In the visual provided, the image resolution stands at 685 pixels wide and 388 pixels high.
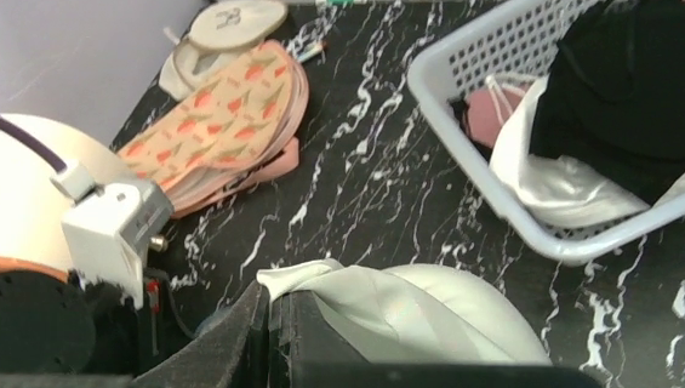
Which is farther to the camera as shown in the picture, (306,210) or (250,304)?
(306,210)

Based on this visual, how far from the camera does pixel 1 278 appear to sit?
0.21 metres

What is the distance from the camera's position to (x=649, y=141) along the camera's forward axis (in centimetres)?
42.3

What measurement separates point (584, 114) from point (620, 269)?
137mm

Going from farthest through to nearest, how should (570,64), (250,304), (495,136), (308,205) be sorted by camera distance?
1. (308,205)
2. (495,136)
3. (570,64)
4. (250,304)

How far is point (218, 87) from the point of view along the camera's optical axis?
726mm

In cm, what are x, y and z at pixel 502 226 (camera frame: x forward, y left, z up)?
(51.9, -15.3, -3.2)

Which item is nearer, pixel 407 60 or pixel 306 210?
pixel 306 210

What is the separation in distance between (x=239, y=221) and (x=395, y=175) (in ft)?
0.64

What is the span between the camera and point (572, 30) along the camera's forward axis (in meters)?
0.48

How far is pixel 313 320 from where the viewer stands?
0.347ft

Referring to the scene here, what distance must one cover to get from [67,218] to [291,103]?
404mm

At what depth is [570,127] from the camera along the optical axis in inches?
17.67

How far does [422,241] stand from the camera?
1.759 ft

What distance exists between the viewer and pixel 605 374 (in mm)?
419

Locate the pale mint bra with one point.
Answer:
[431, 315]

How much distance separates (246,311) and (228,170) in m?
0.56

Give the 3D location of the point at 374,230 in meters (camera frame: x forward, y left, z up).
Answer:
(0.562, -0.032, -0.040)
